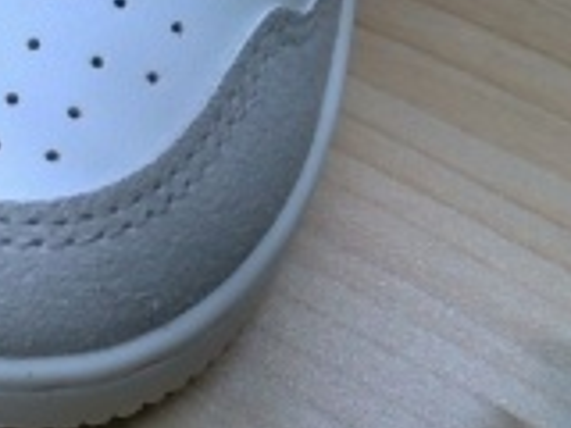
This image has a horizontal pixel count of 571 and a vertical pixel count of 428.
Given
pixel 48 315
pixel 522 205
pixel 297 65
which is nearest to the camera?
pixel 48 315

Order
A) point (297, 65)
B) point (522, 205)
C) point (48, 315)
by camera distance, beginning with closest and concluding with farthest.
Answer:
point (48, 315), point (297, 65), point (522, 205)

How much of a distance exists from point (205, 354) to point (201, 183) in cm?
2.3

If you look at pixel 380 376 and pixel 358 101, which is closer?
pixel 380 376

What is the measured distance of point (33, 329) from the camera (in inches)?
3.09

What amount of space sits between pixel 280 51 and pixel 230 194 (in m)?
0.020

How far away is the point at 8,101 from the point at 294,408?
0.057 m

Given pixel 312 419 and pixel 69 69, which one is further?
pixel 312 419

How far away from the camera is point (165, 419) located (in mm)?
104

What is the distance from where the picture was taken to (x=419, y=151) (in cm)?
13.6

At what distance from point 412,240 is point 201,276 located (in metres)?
0.048

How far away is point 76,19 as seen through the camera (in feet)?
0.280

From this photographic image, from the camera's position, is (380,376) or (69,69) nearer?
(69,69)

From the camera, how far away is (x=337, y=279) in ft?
0.394

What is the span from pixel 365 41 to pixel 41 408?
3.60 inches

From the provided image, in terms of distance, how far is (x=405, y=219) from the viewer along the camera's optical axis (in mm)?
128

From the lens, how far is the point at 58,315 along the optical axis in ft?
0.259

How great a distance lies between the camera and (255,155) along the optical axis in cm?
9.3

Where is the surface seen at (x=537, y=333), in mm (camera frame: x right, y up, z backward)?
(36, -18, -121)

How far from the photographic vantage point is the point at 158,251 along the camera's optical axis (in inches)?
3.30

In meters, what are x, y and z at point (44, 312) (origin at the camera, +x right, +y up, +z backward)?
(-0.025, -0.010, -0.078)

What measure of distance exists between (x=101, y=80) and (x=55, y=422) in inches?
1.59

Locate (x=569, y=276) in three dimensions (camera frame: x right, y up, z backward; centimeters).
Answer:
(4.2, -1.0, -12.8)
